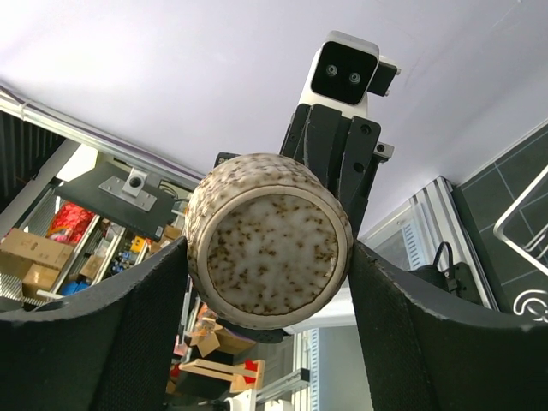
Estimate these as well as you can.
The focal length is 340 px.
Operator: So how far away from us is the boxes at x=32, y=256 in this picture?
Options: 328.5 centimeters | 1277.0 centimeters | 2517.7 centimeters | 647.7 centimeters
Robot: 328.5 centimeters
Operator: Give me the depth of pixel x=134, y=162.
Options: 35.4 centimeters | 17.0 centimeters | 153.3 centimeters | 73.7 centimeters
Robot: 73.7 centimeters
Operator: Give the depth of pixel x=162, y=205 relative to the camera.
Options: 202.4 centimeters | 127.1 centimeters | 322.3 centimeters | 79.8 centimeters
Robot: 79.8 centimeters
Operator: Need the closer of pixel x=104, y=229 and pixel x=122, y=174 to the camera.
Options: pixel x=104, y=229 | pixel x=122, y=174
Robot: pixel x=122, y=174
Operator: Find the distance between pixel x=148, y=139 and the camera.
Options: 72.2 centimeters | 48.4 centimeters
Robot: 72.2 centimeters
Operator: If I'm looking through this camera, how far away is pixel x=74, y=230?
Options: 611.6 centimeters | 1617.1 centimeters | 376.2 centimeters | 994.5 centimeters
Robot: 376.2 centimeters
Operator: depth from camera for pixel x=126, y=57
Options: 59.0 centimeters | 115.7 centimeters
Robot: 59.0 centimeters
